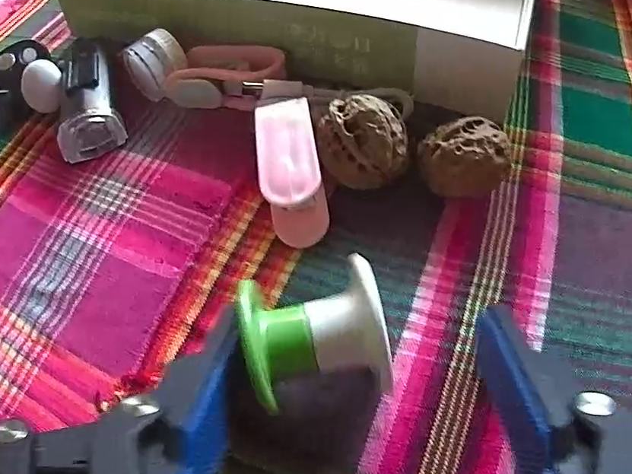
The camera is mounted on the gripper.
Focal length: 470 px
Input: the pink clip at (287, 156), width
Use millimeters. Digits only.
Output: 17
